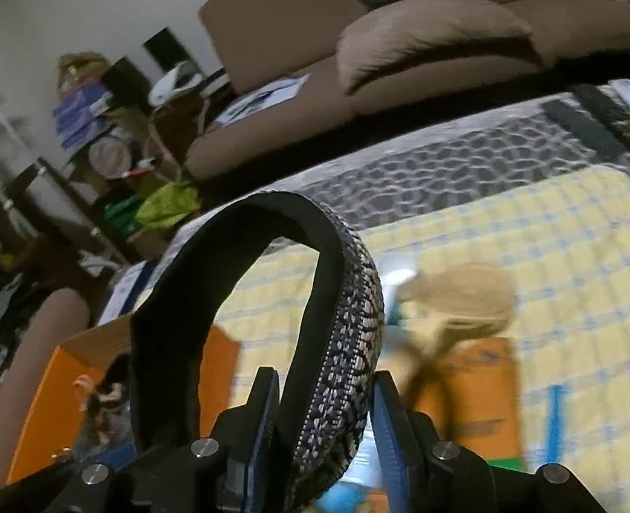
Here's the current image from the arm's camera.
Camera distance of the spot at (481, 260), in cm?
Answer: 33.1 centimetres
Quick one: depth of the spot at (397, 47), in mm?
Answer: 825 millimetres
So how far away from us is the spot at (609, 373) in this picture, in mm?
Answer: 195 millimetres
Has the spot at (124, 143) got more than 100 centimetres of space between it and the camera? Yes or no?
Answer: yes
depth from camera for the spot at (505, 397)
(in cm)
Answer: 20.1 centimetres
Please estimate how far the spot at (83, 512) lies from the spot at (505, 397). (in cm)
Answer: 23.0 centimetres
